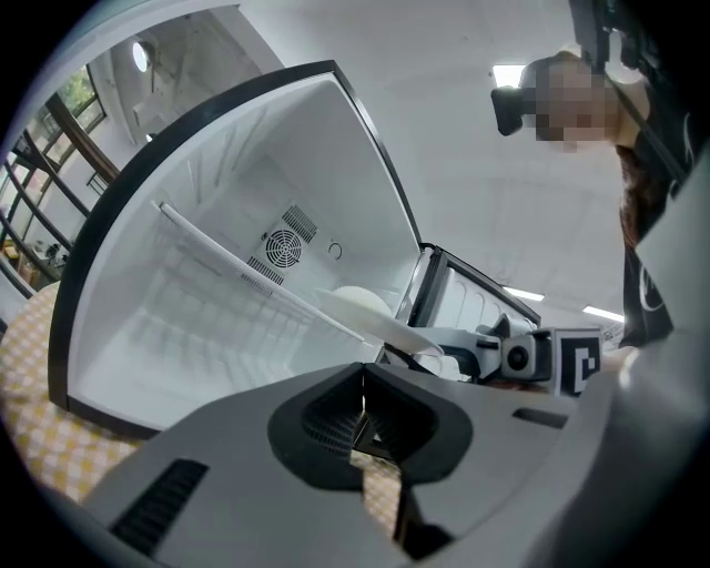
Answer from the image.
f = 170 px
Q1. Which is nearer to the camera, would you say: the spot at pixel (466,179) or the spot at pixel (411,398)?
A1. the spot at pixel (411,398)

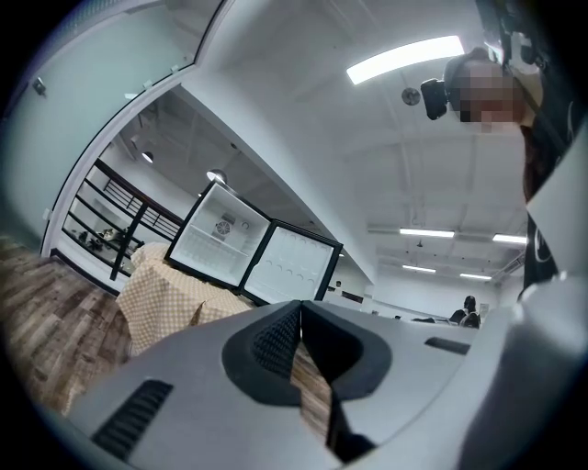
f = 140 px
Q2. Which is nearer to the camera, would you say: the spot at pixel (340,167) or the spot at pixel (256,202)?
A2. the spot at pixel (340,167)

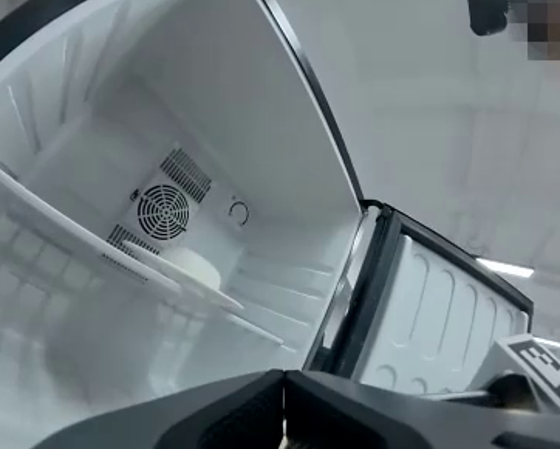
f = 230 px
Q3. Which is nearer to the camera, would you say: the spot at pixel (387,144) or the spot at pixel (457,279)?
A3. the spot at pixel (457,279)

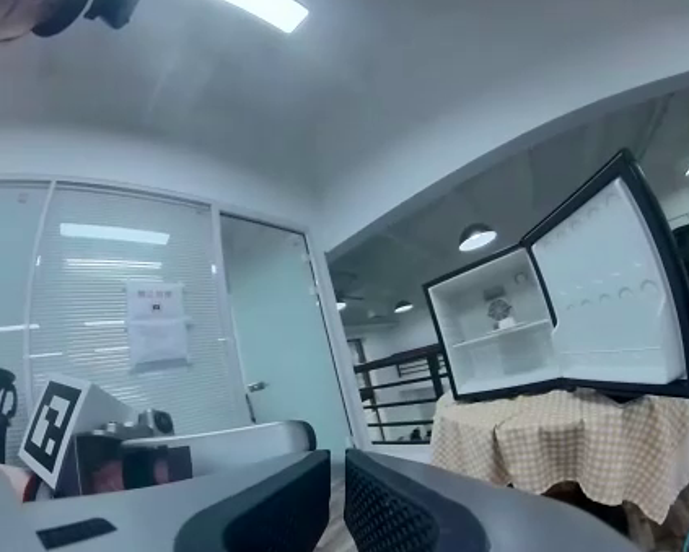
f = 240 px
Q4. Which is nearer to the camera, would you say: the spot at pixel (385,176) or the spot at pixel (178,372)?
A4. the spot at pixel (178,372)

